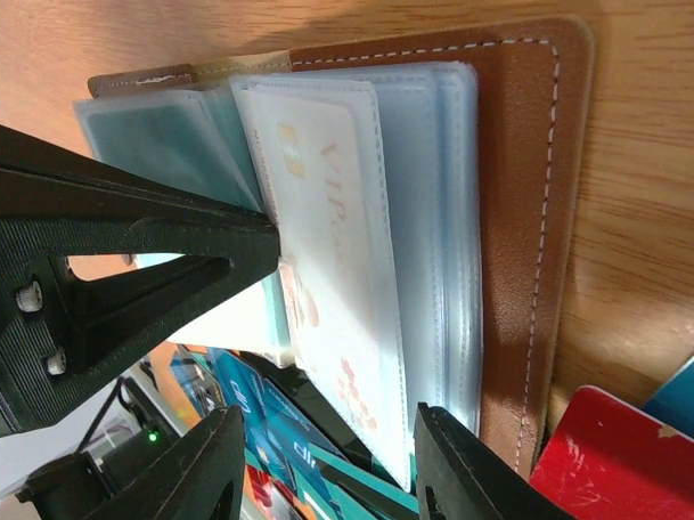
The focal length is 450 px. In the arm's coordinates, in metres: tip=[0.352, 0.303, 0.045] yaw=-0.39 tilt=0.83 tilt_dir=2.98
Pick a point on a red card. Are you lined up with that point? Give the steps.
Red card: at (617, 468)
Spot straight below the gripper: (383, 386)
Offset right in the image ≈ 0.045 m
Offset up in the image ≈ 0.006 m, ignoring height (the point only appears below the landing spot because of the viewpoint)
Image right, in the arm's axes = (cos(yaw), sin(yaw)) = (cos(-0.39), sin(-0.39)) = (0.925, -0.380)
Image up, in the arm's axes = (-sin(yaw), cos(yaw)) = (0.380, 0.925)
Move = offset right × image right + offset up × image up = 0.045 × (0.925, -0.380) + 0.006 × (0.380, 0.925) = (0.044, -0.012) m
New position = tip + move = (0.352, 0.303) + (0.044, -0.012) = (0.396, 0.291) m
Distance to move = √(0.044² + (-0.012)²) = 0.046 m
Lined up (within 0.02 m)? 0.046 ≥ 0.02, so no
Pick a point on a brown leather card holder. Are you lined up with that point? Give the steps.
Brown leather card holder: at (532, 63)
Spot straight below the gripper: (383, 386)
Offset right in the image ≈ 0.011 m
Offset up in the image ≈ 0.070 m
Image right, in the arm's axes = (cos(yaw), sin(yaw)) = (cos(-0.39), sin(-0.39)) = (0.925, -0.380)
Image up, in the arm's axes = (-sin(yaw), cos(yaw)) = (0.380, 0.925)
Move = offset right × image right + offset up × image up = 0.011 × (0.925, -0.380) + 0.070 × (0.380, 0.925) = (0.037, 0.061) m
New position = tip + move = (0.352, 0.303) + (0.037, 0.061) = (0.389, 0.364) m
Distance to move = √(0.037² + 0.061²) = 0.071 m
Lined up (within 0.02 m)? 0.071 ≥ 0.02, so no
